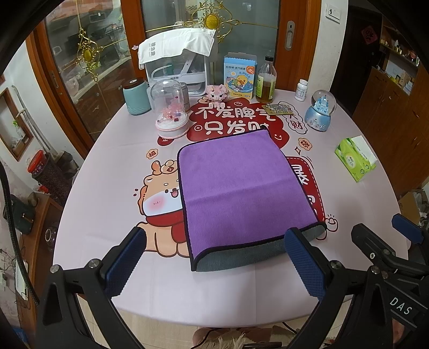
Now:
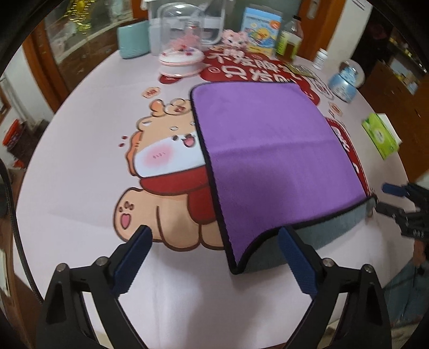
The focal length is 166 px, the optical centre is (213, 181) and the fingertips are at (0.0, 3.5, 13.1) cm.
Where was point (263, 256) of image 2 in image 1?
[207, 262]
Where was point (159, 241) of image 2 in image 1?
[155, 251]
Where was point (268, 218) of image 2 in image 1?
[216, 241]
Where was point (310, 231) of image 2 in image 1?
[244, 251]
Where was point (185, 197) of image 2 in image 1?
[170, 228]
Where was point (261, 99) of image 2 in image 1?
[228, 154]
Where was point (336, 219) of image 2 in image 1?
[269, 243]
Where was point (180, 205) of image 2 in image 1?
[167, 232]
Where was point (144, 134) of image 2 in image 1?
[148, 188]
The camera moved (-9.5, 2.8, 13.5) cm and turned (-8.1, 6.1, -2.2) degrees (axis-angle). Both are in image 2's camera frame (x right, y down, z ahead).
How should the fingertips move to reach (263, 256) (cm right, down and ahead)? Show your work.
In image 1: (207, 262)
Lens distortion: too large to triangulate
Estimated depth ≈ 14.9 cm
Right of the camera ≈ 5.0 cm
Down from the camera ≈ 7.5 cm
From the fingertips = (right, down, depth) - fingertips = (5.0, 7.5, 14.9) - (0.0, 3.5, 13.1) = (5.0, 4.0, 1.8) cm
Would closing now pinch that exact spot? no
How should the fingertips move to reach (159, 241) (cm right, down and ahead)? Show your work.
In image 1: (155, 251)
Lens distortion: too large to triangulate
Estimated depth ≈ 16.8 cm
Right of the camera ≈ -6.0 cm
Down from the camera ≈ 6.6 cm
From the fingertips = (right, down, depth) - fingertips = (-6.0, 6.6, 16.8) - (0.0, 3.5, 13.1) = (-6.0, 3.1, 3.7) cm
Would closing now pinch that exact spot? no
